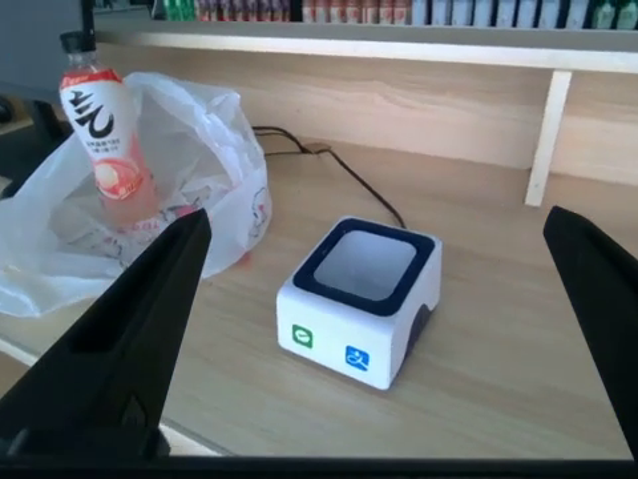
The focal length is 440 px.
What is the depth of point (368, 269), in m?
0.329
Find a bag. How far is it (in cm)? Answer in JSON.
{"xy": [45, 248], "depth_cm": 44.3}
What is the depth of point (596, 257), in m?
0.100
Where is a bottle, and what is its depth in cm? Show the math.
Pixel: (95, 95)
Opposite edges: (68, 32), (145, 219)
Size in pixels = √((145 - 68)² + (219 - 32)²) = 202 px
Actual size ≈ 20.4 cm
Distance = focal length × actual size / size in pixels = 440 × 20.4 / 202 = 44.4 cm
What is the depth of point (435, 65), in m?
0.576
